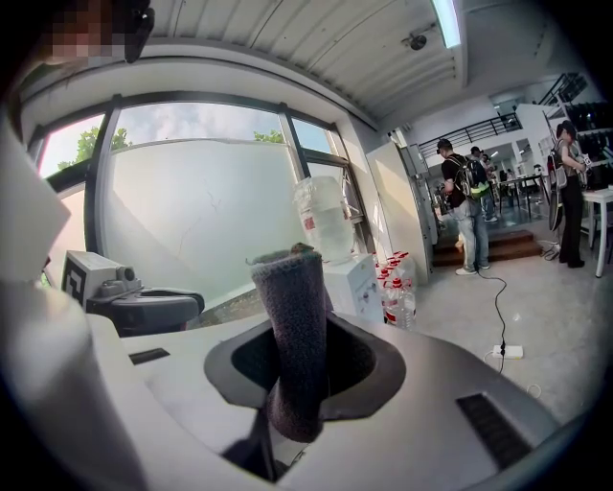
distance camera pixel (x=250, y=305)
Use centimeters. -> 103.0
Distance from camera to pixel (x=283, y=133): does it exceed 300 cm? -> No
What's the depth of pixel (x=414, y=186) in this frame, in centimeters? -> 152.6
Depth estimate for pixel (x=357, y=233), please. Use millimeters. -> 2085
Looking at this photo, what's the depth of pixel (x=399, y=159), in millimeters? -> 1406
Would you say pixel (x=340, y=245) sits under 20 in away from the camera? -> No
